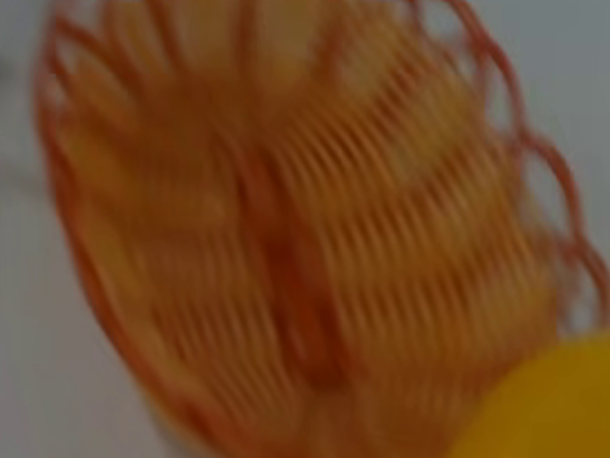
### At what distance from the camera does the basket @ (311, 226) appear (m)? Reply in plain English.
I'd estimate 0.364 metres.

### Find the depth of the spot at pixel (472, 197). Report lengths in m. Reply in plain English.
Roughly 0.357 metres.

### distance camera the spot at pixel (220, 21)
Report lengths in m. Reply in plain English.
Its depth is about 0.383 metres.

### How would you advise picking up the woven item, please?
Grip its rim gently.

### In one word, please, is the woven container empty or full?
Empty

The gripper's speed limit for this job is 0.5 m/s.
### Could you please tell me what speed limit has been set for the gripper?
0.5 m/s

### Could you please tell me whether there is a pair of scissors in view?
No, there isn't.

